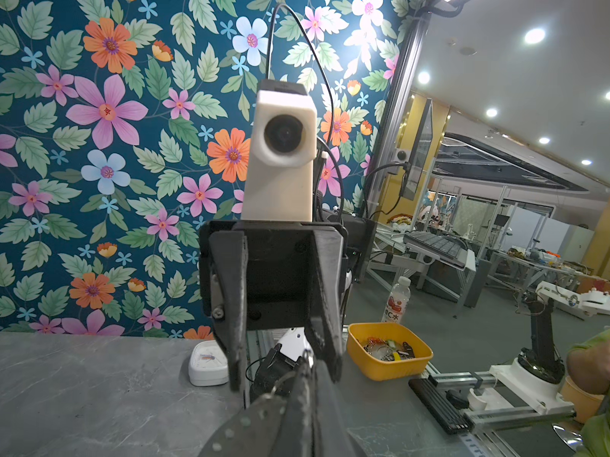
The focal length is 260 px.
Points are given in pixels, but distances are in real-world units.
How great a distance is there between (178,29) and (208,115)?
16.0 centimetres

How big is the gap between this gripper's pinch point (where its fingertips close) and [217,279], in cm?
8.2

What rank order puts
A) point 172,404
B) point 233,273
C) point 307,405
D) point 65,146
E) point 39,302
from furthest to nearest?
point 39,302 → point 65,146 → point 172,404 → point 233,273 → point 307,405

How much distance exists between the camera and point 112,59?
1.750ft

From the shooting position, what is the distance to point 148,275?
657 mm

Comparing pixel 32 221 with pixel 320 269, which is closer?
pixel 320 269

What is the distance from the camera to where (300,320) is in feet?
0.603

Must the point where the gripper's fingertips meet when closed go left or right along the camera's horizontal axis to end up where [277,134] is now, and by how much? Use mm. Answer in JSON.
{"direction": "left", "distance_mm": 18}

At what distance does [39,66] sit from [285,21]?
494mm

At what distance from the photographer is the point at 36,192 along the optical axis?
555 mm

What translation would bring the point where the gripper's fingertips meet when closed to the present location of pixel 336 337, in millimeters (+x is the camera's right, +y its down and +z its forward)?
(12, -5, 24)

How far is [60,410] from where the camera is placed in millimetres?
423

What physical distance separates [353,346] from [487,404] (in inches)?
15.23

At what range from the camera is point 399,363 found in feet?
2.152

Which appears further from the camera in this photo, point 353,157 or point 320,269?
point 353,157

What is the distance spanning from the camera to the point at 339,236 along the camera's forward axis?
0.169m

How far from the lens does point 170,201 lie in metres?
0.630

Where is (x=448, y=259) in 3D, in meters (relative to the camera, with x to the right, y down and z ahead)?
(0.334, 0.068, 0.584)

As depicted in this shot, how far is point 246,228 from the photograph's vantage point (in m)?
0.170

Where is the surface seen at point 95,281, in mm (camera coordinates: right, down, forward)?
(-496, 118, 626)

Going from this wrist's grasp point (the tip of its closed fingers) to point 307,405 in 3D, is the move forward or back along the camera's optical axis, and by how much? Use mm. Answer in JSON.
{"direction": "back", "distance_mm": 23}

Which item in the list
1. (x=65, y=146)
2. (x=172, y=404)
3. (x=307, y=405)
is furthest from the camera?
(x=65, y=146)

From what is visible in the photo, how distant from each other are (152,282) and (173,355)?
18.5cm

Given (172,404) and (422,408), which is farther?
(422,408)

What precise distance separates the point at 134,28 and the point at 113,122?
18.0cm

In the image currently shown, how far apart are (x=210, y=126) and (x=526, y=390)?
107.5 centimetres

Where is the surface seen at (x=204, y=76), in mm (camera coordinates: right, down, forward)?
(-222, -315, 580)
